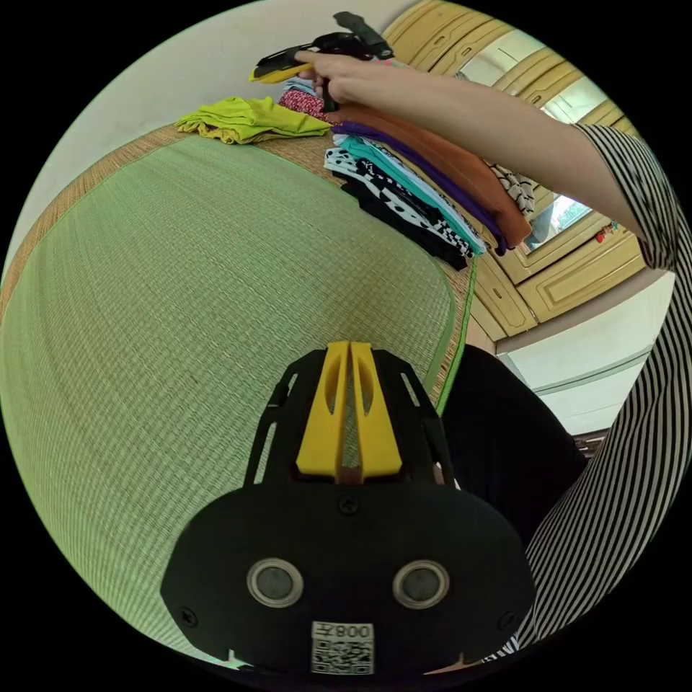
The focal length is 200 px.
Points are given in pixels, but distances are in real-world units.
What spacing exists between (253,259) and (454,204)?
0.395 m

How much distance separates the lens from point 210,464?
0.115m

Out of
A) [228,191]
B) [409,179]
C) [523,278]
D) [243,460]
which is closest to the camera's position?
[243,460]

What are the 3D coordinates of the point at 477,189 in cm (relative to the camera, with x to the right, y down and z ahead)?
(24.6, -31.4, 26.8)

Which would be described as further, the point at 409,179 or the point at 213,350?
the point at 409,179

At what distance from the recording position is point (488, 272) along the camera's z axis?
1.198 metres

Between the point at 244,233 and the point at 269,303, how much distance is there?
10.4 cm

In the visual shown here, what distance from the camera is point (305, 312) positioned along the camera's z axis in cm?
19.3

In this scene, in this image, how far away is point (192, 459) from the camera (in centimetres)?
11.0

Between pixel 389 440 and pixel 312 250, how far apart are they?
0.745 feet

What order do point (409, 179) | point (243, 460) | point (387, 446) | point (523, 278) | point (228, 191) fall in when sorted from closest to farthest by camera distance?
point (387, 446), point (243, 460), point (228, 191), point (409, 179), point (523, 278)

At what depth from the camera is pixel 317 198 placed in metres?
0.283

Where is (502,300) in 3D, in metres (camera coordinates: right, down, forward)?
(1.187, -0.407, 1.294)

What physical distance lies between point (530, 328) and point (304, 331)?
1.935 m

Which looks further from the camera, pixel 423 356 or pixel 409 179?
pixel 409 179

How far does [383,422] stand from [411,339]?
0.587 feet

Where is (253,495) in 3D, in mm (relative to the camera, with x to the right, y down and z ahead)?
(-29, 42, 48)

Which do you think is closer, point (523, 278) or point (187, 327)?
point (187, 327)

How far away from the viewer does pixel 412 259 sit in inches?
12.44

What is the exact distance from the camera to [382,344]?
0.715 ft

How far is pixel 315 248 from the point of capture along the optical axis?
0.227 m

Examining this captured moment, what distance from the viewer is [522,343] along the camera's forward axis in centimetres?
134.3
